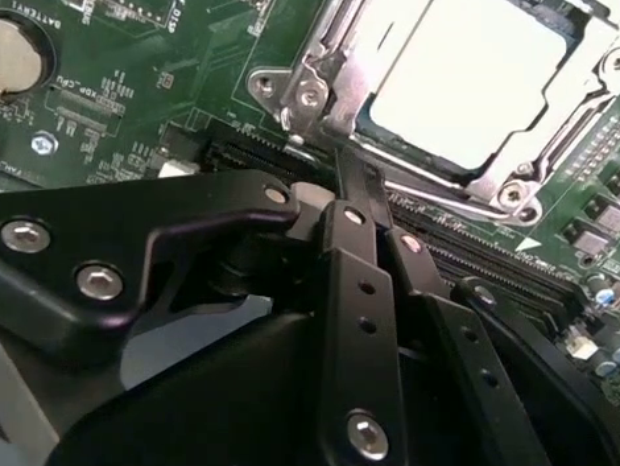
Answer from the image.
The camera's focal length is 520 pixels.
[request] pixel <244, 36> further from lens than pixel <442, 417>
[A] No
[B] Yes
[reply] B
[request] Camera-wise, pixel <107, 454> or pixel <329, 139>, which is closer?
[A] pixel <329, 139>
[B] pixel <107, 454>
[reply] B
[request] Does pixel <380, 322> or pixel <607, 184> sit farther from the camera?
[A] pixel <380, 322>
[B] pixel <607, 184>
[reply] B
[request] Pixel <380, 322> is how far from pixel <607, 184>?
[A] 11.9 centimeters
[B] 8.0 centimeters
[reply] A
